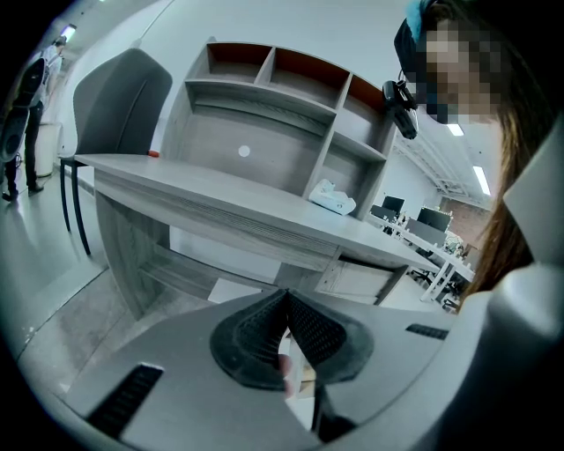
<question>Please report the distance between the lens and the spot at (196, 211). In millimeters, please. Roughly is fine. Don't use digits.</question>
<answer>one hundred seventy-nine millimetres</answer>
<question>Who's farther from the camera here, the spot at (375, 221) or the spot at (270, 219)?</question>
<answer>the spot at (375, 221)</answer>
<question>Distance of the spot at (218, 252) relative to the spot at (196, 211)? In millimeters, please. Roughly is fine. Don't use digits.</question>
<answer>five hundred forty-nine millimetres</answer>
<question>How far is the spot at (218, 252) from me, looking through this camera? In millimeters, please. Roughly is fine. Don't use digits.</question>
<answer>six hundred fifty-six millimetres</answer>
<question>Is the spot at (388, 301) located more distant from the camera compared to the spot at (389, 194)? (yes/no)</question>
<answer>no</answer>
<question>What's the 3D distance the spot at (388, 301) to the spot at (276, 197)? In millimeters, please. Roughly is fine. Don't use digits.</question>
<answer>four hundred six millimetres</answer>
